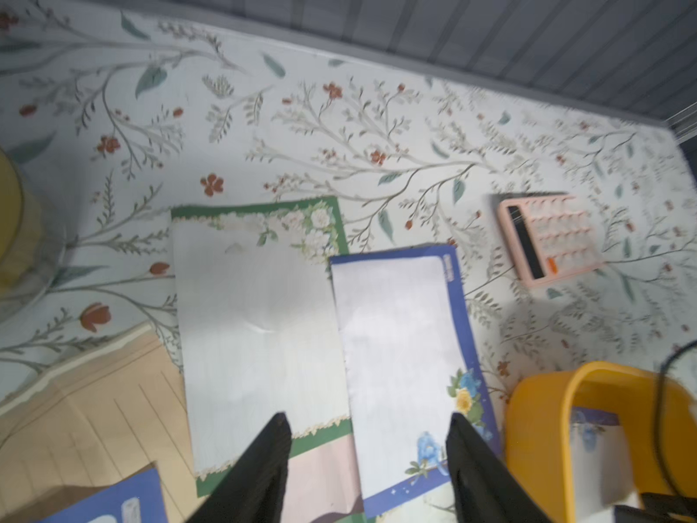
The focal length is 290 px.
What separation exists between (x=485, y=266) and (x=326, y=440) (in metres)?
0.20

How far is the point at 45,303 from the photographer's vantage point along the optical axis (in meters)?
0.18

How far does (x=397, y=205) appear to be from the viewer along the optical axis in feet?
0.89

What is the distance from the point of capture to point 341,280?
0.771ft

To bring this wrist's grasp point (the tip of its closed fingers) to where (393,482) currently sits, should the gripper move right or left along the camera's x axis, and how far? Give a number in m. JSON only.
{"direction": "right", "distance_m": 0.026}

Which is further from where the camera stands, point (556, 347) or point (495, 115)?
point (495, 115)

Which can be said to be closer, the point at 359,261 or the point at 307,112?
the point at 359,261

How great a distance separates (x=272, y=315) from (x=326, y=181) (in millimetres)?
115

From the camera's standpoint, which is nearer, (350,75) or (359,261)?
(359,261)

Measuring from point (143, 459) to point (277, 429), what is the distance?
0.13 meters

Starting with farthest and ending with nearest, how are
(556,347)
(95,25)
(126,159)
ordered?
1. (556,347)
2. (95,25)
3. (126,159)

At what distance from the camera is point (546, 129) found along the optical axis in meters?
0.37

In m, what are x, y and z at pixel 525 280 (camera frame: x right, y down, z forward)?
(0.171, 0.017, 0.271)

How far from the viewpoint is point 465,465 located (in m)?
0.08

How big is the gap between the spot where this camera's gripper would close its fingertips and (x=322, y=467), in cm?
12.6

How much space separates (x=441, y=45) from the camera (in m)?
0.35

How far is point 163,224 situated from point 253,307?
0.08m

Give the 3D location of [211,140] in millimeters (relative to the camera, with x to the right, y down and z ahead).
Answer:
(-107, -89, 237)

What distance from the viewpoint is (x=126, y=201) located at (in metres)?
0.21

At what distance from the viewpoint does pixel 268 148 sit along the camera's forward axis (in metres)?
0.25

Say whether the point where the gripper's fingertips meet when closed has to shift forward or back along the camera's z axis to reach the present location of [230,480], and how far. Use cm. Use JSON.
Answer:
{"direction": "back", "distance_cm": 2.6}

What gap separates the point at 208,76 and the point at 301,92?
0.251ft

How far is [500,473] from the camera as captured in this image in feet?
0.22

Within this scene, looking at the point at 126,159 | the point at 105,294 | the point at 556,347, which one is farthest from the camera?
the point at 556,347

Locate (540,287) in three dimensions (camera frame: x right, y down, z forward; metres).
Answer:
(0.200, 0.026, 0.292)

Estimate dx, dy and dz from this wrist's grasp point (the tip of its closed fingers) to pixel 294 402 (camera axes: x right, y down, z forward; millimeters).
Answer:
(-42, 39, 107)

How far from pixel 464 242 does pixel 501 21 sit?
10.04 inches
